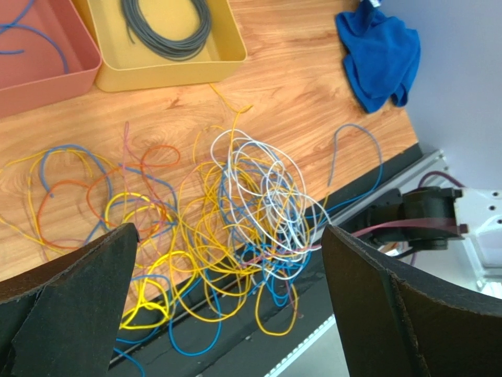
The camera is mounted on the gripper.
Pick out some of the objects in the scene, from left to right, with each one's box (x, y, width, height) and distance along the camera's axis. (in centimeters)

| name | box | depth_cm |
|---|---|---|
| yellow plastic bin | [73, 0, 174, 92] | 40.9 |
| gray cable coil | [121, 0, 91, 61] | 44.1 |
| blue cloth | [335, 0, 85, 113] | 62.0 |

